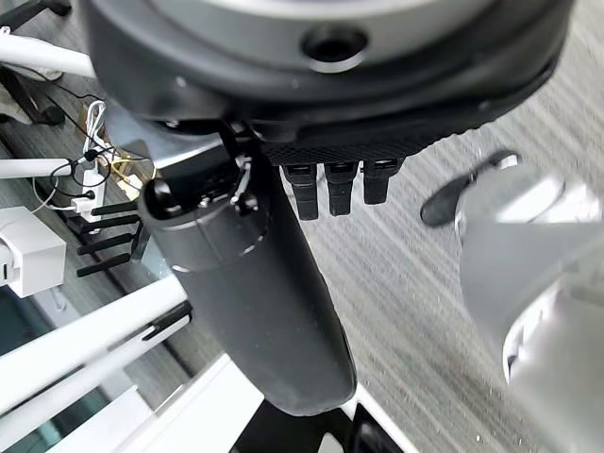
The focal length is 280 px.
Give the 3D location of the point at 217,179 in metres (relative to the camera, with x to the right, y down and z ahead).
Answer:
(-0.019, -0.013, 0.064)

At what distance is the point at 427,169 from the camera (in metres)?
0.618

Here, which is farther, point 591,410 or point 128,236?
point 128,236

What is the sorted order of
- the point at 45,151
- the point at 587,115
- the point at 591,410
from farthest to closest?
the point at 45,151 → the point at 587,115 → the point at 591,410

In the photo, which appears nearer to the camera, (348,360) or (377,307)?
(348,360)

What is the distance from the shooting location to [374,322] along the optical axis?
743 mm

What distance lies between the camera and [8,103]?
3.015 feet

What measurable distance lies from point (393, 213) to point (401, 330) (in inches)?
11.84

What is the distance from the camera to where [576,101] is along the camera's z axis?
51.6 centimetres

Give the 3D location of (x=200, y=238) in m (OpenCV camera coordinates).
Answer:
(-0.023, 0.000, 0.065)

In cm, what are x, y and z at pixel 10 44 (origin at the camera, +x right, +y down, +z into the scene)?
(-67.0, -44.6, 63.4)

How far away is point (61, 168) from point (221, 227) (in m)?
1.225

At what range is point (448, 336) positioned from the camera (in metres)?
0.681

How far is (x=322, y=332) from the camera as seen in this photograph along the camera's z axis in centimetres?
8.8

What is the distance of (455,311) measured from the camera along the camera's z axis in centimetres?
66.2

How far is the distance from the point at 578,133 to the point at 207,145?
2.411 ft

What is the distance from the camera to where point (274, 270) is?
0.242 ft

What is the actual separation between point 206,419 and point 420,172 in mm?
636

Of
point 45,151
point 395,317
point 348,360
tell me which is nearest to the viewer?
point 348,360

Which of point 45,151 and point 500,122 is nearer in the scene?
point 500,122

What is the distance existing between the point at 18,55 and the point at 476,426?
4.667 ft

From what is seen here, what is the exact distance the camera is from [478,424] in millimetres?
706
